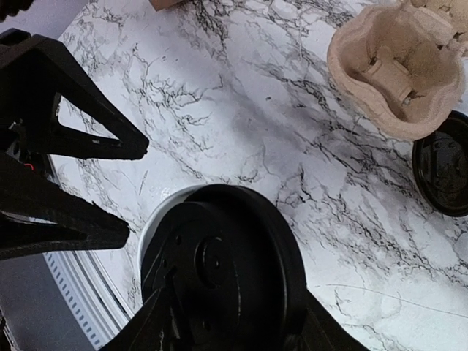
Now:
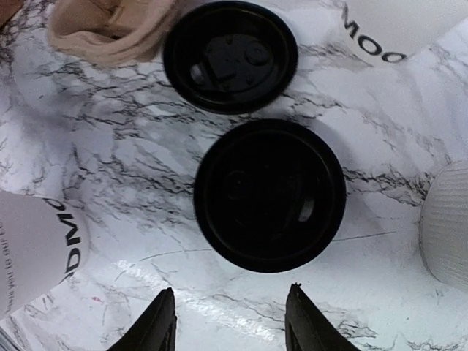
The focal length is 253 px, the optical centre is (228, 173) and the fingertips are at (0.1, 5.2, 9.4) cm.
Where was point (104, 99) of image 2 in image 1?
[344, 141]
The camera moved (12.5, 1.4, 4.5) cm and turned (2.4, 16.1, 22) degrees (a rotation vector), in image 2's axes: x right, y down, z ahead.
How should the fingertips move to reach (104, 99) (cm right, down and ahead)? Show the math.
In image 1: (344, 141)
Lens distortion: too large to triangulate
Depth by eye ≈ 18.0 cm
Right of the camera ≈ -9.8 cm
Down from the camera ≈ -5.9 cm
From the fingertips = (right, down, depth) - fingertips = (-9.8, -5.9, 18.0) - (0.1, 5.2, 9.4) = (-9.9, -11.1, 8.6) cm
Between the fingers? no
